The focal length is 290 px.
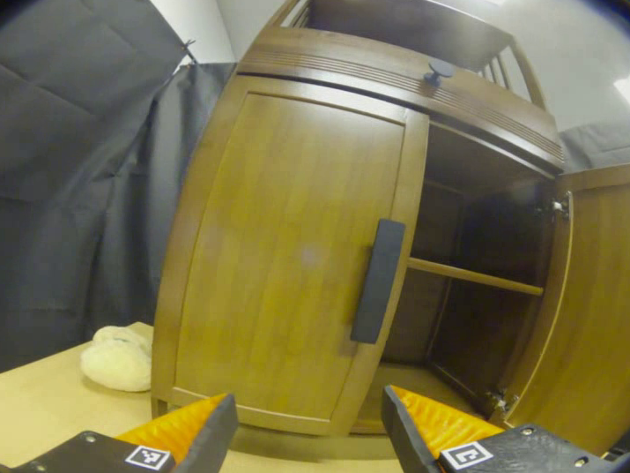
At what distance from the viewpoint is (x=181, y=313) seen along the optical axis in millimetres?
166

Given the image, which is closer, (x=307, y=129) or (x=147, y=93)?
(x=307, y=129)

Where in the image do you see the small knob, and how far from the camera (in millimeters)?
(440,70), 189 millimeters

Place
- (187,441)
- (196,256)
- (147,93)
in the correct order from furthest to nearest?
1. (147,93)
2. (196,256)
3. (187,441)

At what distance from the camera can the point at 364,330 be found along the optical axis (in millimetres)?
165

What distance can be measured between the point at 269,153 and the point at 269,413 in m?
0.210

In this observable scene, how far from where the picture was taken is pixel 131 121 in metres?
0.669

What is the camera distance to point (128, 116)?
65.0cm

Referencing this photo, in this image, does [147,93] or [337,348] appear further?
[147,93]

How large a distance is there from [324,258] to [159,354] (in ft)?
0.463

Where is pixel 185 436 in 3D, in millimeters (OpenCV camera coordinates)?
(-49, 87, 74)

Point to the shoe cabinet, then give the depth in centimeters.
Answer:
(284, 266), 17.8 centimeters

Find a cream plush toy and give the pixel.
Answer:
(118, 359)

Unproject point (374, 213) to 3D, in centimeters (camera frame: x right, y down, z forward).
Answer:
(4.0, -1.8, 18.8)

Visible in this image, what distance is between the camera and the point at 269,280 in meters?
0.176

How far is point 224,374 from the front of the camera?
16.5 cm

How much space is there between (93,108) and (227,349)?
0.811 m

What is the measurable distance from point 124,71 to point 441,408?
1.041 metres

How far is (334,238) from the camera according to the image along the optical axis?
0.183 meters

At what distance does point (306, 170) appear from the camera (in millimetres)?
186
